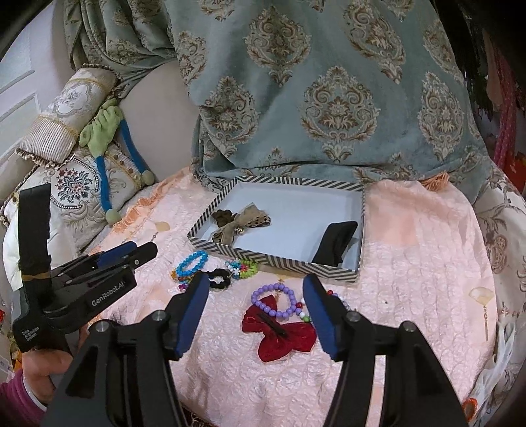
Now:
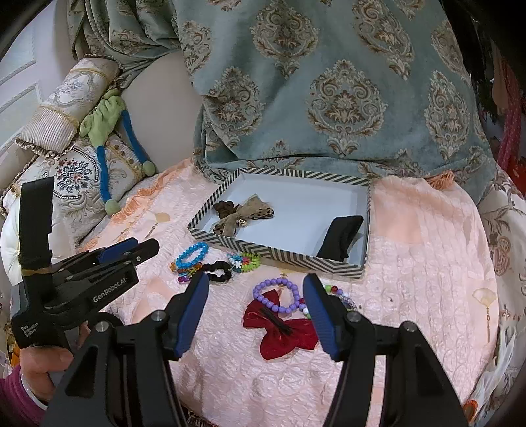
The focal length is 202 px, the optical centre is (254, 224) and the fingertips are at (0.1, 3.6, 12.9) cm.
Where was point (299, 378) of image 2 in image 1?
[296, 379]
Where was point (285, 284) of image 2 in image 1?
[281, 289]
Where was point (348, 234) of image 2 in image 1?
[342, 240]
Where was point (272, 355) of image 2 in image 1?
[270, 357]
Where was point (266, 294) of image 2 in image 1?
[263, 299]
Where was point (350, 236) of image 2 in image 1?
[345, 241]
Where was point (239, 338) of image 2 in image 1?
[238, 342]
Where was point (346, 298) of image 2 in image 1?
[342, 301]
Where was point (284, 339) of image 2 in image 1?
[281, 342]
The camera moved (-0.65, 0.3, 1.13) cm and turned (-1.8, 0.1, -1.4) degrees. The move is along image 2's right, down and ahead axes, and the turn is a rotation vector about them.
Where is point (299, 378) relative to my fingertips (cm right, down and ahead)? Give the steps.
Match in image 1: (296, 379)
Lens distortion: too large to triangulate
Estimated depth ≈ 17.9 cm
Right of the camera ≈ 5.3 cm
Down from the camera ≈ 17.9 cm
Offset = (right, down, depth) - fingertips = (5.3, 17.9, 17.9) - (0.1, 3.6, 12.9) = (5.2, 14.3, 5.0) cm
Would the fingertips close on that exact spot? no
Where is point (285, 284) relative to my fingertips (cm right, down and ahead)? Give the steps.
Match in image 1: (281, 289)
Lens distortion: small
With the camera's turn undone = (281, 289) rotated by (1.8, -0.1, 1.4) degrees = (279, 283)
Shift in x = 279 - 285 = -6 px, too small to triangulate
Estimated depth ≈ 29.0 cm
Right of the camera ≈ 4.6 cm
Down from the camera ≈ 9.0 cm
Offset = (right, down, depth) - fingertips = (4.6, 9.0, 29.0) - (0.1, 3.6, 12.9) = (4.5, 5.4, 16.1) cm
Would the fingertips close on that exact spot? no
